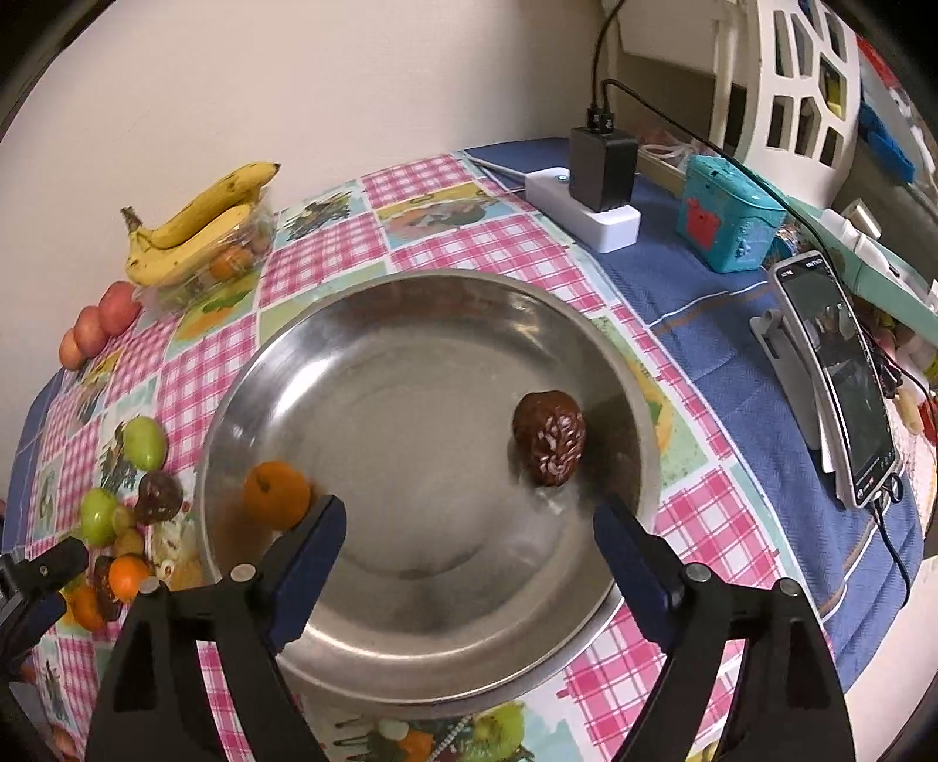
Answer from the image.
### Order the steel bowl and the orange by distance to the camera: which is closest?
Going with the orange.

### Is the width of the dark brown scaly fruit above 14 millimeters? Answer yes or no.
yes

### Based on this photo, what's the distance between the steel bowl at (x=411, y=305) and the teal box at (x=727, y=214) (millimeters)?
~255 millimeters

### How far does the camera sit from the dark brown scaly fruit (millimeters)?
Somewhere near 153 millimeters.

